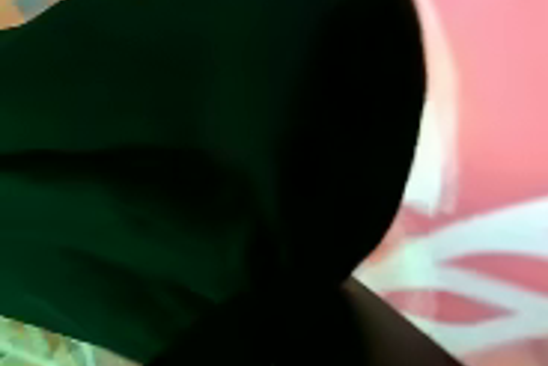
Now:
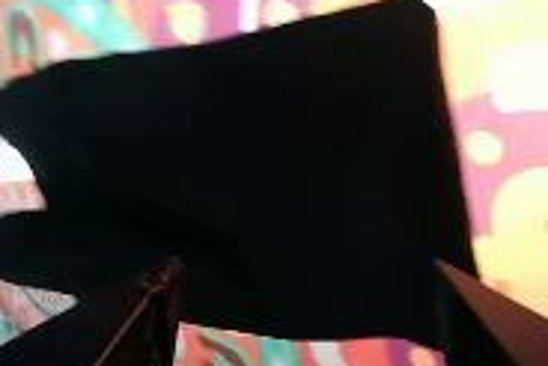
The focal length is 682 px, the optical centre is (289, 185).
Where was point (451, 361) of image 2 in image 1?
on the gripper
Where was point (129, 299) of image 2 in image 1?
on the gripper
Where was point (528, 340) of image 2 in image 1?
on the gripper
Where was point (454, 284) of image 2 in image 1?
on the gripper
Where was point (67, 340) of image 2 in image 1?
on the gripper
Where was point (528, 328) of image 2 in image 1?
on the gripper
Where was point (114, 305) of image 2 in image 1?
on the gripper
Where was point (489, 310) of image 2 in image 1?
on the gripper
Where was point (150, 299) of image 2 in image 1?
on the gripper
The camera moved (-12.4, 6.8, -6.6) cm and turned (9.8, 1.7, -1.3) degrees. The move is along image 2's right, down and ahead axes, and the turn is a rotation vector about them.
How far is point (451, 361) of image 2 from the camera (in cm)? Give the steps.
Same point in image 1: it moves with the camera, so can't triangulate
Estimated depth: about 18.1 cm
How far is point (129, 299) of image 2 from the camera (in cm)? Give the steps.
Same point in image 1: it moves with the camera, so can't triangulate
Estimated depth: about 16.2 cm
